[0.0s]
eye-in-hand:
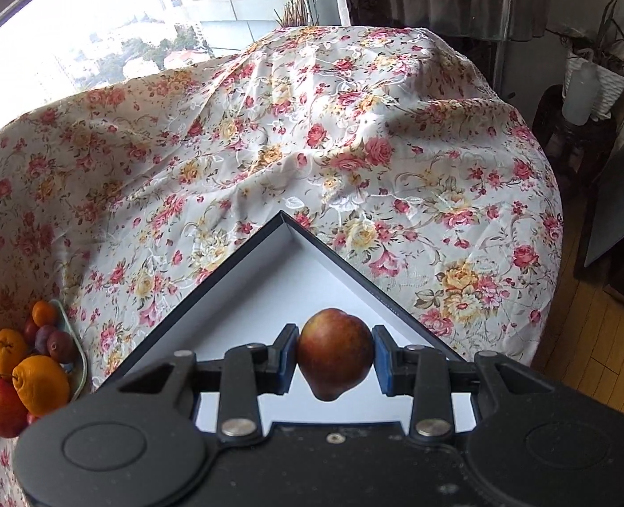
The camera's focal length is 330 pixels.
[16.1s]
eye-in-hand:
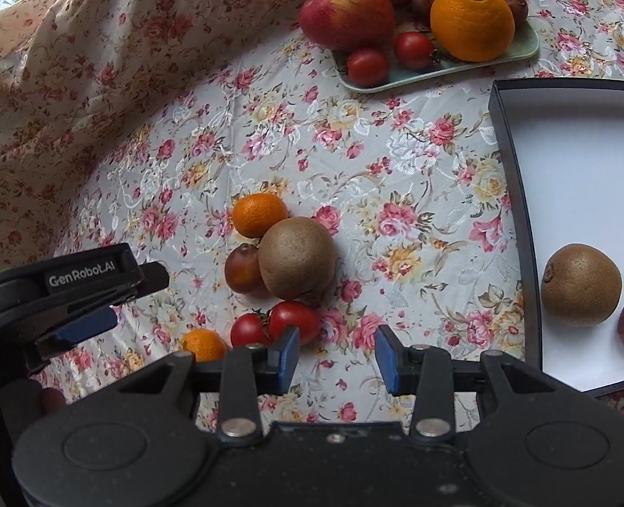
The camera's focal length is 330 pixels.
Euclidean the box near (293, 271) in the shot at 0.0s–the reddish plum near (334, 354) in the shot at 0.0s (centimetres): 15.8
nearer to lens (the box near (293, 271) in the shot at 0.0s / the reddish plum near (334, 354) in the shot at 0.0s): reddish plum
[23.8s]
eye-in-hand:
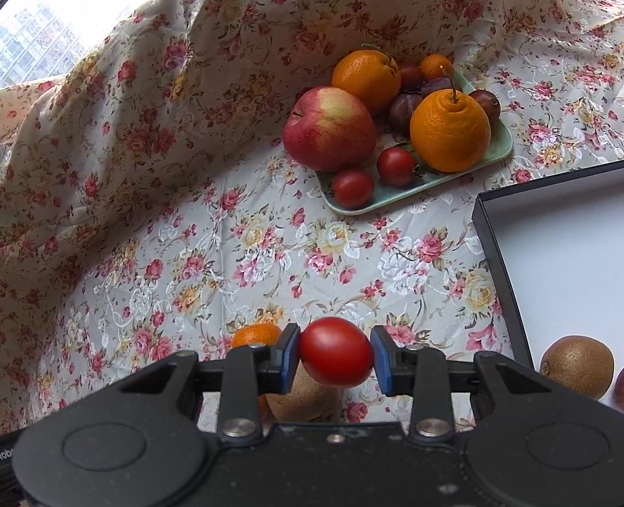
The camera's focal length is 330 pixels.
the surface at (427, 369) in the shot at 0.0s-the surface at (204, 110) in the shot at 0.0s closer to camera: surface at (427, 369) in the shot at 0.0s
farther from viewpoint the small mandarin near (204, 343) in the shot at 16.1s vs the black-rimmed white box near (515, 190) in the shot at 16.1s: small mandarin
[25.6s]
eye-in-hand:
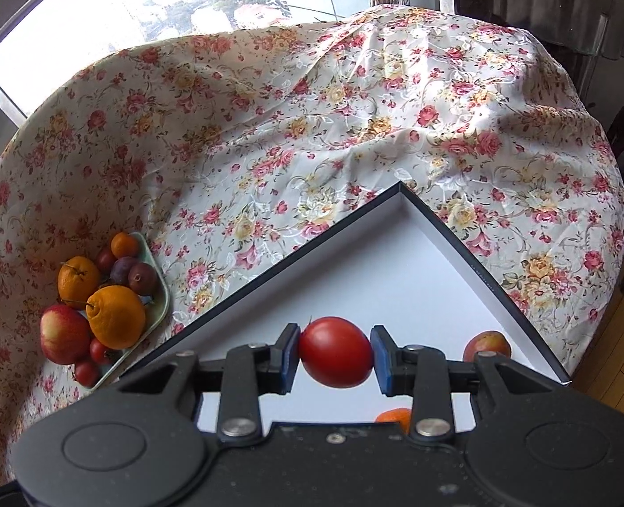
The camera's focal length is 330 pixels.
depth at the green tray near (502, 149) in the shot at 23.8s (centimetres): 25.0
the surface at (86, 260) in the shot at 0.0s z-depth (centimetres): 34.5
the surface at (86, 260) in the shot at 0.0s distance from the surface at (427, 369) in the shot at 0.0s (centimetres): 41.3
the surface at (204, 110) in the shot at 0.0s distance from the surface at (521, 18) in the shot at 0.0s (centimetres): 48.4
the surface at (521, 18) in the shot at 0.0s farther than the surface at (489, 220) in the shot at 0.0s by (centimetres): 6.9
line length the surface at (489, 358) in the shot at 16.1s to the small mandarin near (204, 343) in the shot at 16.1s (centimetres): 21.2
